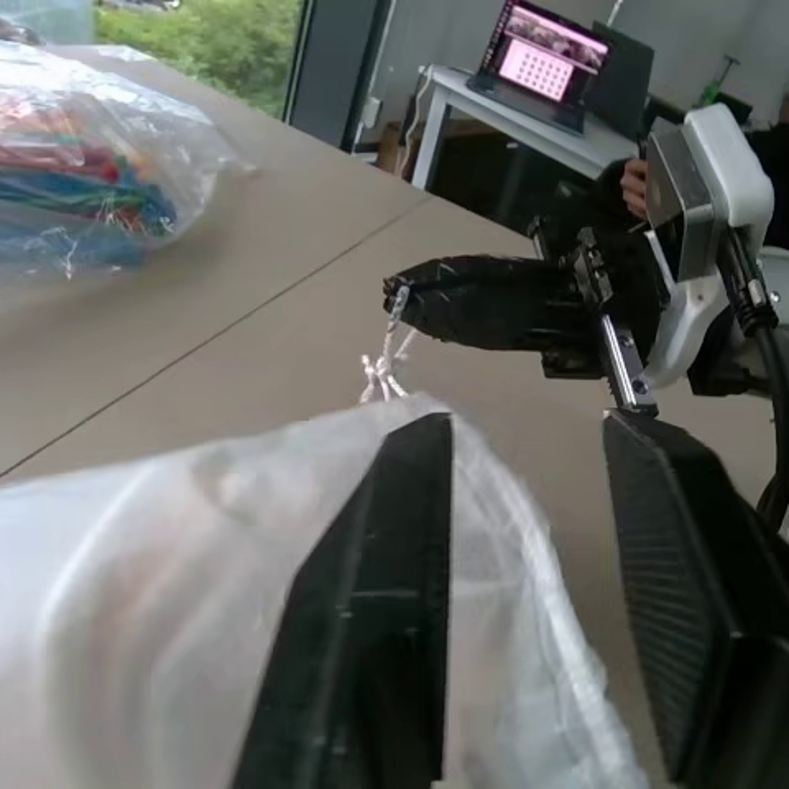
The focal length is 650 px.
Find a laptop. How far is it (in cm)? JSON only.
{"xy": [541, 64], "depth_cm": 151.3}
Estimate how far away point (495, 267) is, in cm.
25.3
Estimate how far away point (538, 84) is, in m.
1.53
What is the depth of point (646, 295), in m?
0.25
